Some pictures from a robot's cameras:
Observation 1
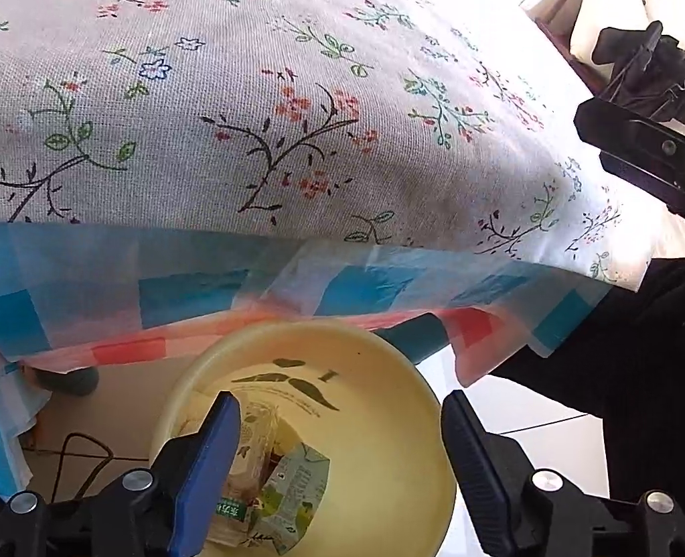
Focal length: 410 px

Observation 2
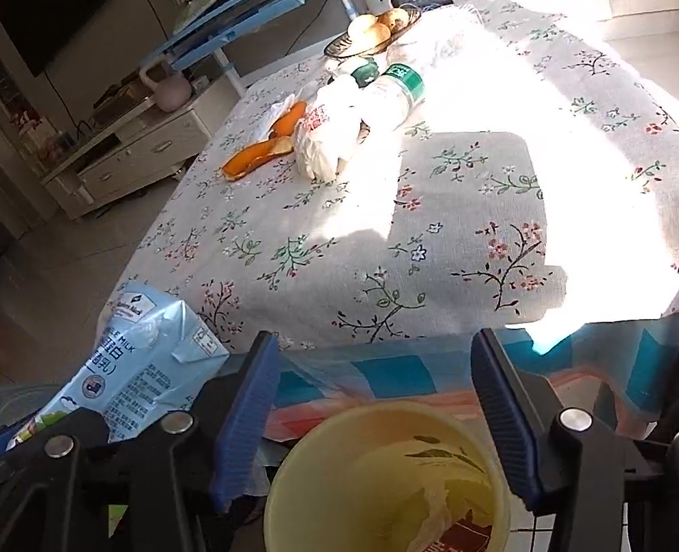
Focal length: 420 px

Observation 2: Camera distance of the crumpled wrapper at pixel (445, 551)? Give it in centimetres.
42.3cm.
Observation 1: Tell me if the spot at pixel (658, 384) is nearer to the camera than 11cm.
Nope.
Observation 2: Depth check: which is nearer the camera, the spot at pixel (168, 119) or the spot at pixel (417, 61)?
The spot at pixel (417, 61).
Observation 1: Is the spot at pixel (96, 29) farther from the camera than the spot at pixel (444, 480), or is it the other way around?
The spot at pixel (444, 480).
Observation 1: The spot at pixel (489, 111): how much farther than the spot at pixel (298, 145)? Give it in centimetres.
5.4cm.
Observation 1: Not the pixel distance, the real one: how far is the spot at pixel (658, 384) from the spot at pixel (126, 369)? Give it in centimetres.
52.5cm.
